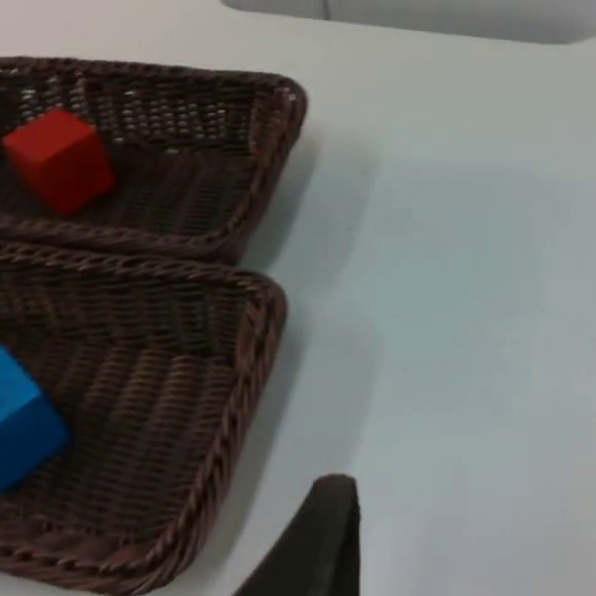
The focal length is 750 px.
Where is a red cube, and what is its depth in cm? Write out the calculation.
Position in the image: (60, 159)
Edges: (24, 184), (99, 137)
Span in the image = √((99 - 24)² + (184 - 137)²) = 89 px
True span ≈ 6.7 cm
Depth = focal length · true span / span in the image = 750 · 6.7 / 89 = 56.5 cm
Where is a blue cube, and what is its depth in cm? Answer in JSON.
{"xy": [16, 422], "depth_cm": 40.0}
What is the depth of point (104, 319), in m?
0.480
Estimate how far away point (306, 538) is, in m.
0.090
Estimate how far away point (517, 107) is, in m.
0.654
